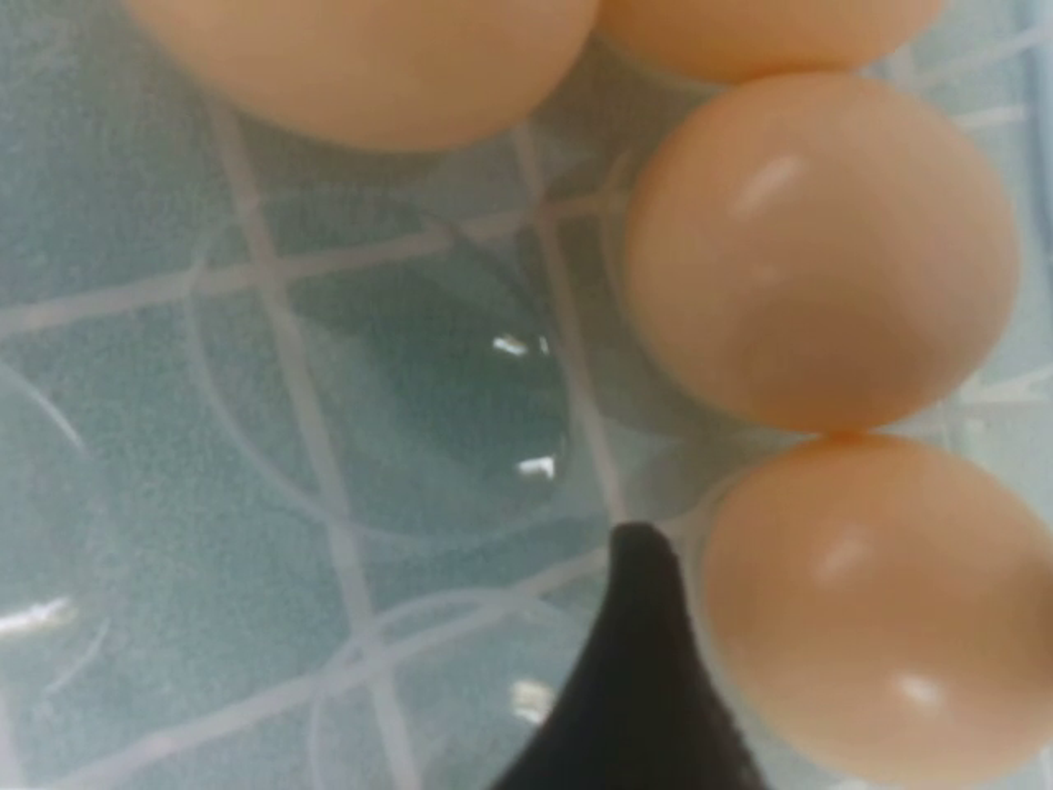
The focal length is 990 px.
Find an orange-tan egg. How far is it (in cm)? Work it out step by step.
Position in the image: (703, 40)
Opposite edges: (614, 41), (907, 41)
Size in pixels = 907 - 614 = 293 px
Real size ≈ 3.7 cm
Depth = focal length · real size / size in pixels = 990 · 3.7 / 293 = 12.5 cm
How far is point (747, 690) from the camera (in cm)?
13.0
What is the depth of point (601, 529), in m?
0.14
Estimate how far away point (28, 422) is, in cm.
10.7
